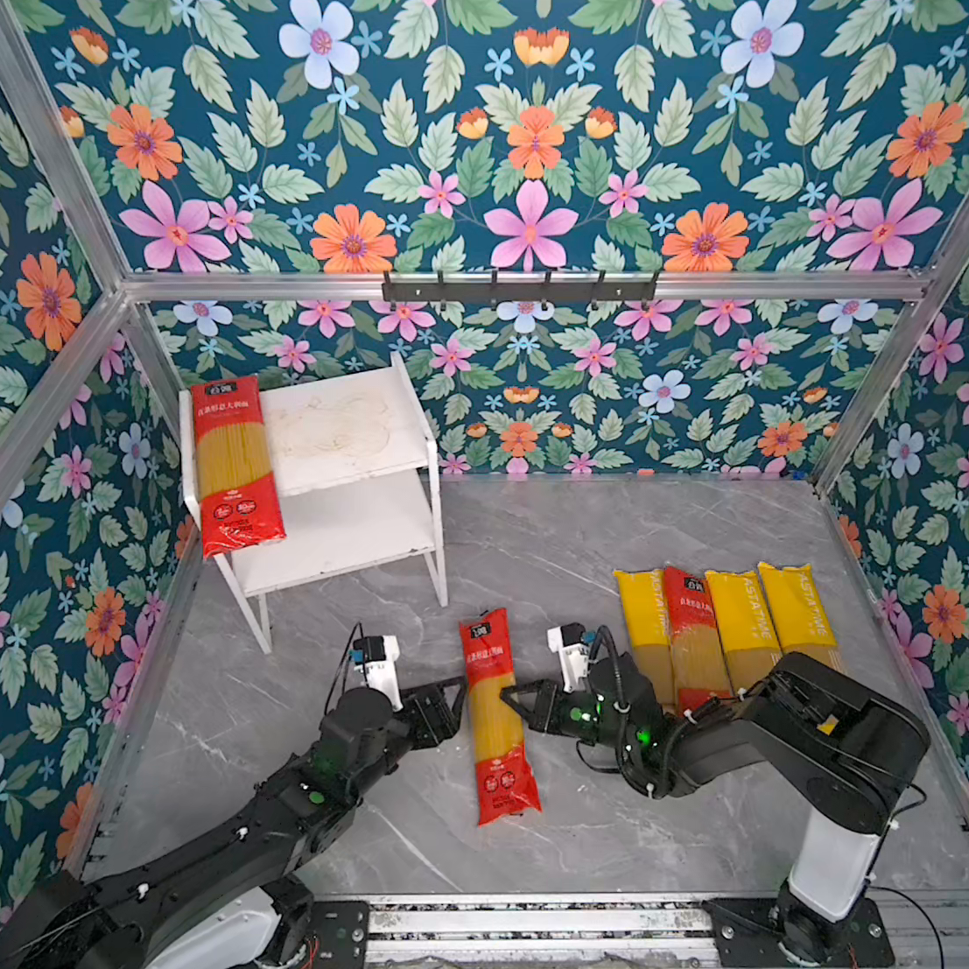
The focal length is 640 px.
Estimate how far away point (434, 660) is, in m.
0.99
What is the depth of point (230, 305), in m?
0.99
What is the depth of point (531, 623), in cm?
103.0
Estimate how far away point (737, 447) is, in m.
1.22
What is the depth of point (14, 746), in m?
0.78
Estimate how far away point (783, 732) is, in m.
0.51
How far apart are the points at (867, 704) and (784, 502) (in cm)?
75.3
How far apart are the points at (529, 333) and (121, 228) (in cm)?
60.7
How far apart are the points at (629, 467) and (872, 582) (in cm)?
47.3
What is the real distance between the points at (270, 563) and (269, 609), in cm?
17.3
